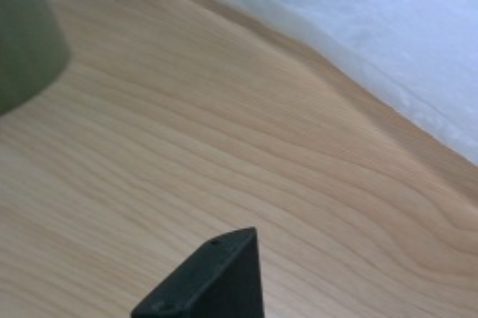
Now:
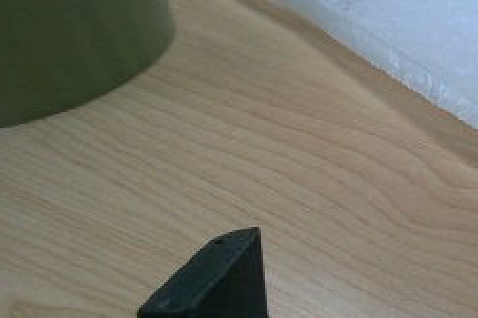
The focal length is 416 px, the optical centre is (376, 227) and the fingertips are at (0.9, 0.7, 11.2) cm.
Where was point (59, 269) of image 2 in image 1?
[68, 306]
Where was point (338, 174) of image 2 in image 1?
[345, 213]
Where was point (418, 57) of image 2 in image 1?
[428, 96]
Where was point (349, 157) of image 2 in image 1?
[357, 196]
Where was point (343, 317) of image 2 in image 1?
out of view
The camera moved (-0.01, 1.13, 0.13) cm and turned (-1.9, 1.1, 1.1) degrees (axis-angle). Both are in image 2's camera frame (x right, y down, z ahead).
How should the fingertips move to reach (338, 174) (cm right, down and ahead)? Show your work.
Same point in image 1: (345, 213)
Lens distortion: small
Without the rotation = (345, 213) rotated by (1.9, -1.1, -1.1) degrees = (337, 200)
Parallax in y = 200 - 174 = 26 px
Pixels from centre = 200 - 227 = -27 px
Depth = (focal length × move down - pixels from centre × move ahead) / parallax = (416 × 1.13 - (-27) × 0.13) / 26 = (470.08 - (-3.51)) / 26 = 473.59 / 26 = 18.2 cm
Right of the camera = (x - centre x) × depth / focal length = (338 - 376) × 18.2 / 416 = -1.7 cm
Down from the camera = (y - centre y) × depth / focal length = (174 - 227) × 18.2 / 416 = -2.3 cm
From the fingertips = (right, down, depth) - fingertips = (-1.7, -2.3, 18.2) - (0.9, 0.7, 11.2) = (-2.6, -3.0, 7.0) cm
If I closed now, would that point be between the fingertips? no
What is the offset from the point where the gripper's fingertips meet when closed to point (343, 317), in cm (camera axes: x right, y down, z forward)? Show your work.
Same point in image 1: out of view, so can't triangulate
Depth ≈ 13.1 cm
Right of the camera = (x - centre x) × depth / focal length = (343 - 376) × 13.1 / 416 = -1.0 cm
Down from the camera = (y - centre y) × depth / focal length = (317 - 227) × 13.1 / 416 = 2.8 cm
From the fingertips = (right, down, depth) - fingertips = (-1.0, 2.8, 13.1) - (0.9, 0.7, 11.2) = (-1.9, 2.1, 1.9) cm
If I closed now, would that point be between the fingertips? no
